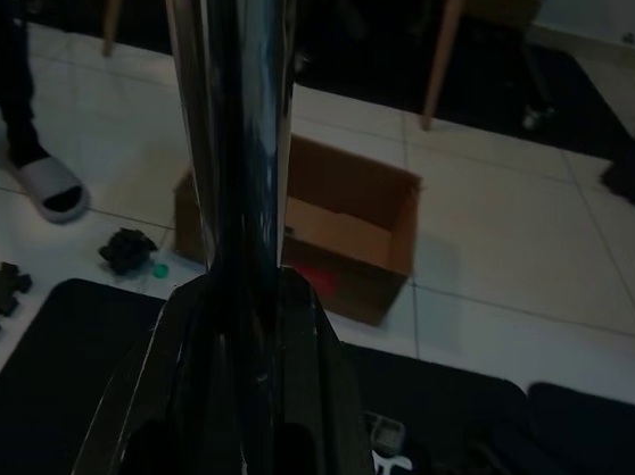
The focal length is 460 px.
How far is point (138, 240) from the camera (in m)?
0.821
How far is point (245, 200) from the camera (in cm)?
8.1
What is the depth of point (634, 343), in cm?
93.7
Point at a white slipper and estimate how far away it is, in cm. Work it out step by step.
Position in the image: (47, 177)
Endpoints: (36, 161), (75, 218)
Span in the image = √((75 − 36)² + (218 − 161)²) = 69 px
Actual span ≈ 13.9 cm
Distance from the camera = focal length × actual span ÷ span in the image = 460 × 13.9 ÷ 69 = 92.7 cm
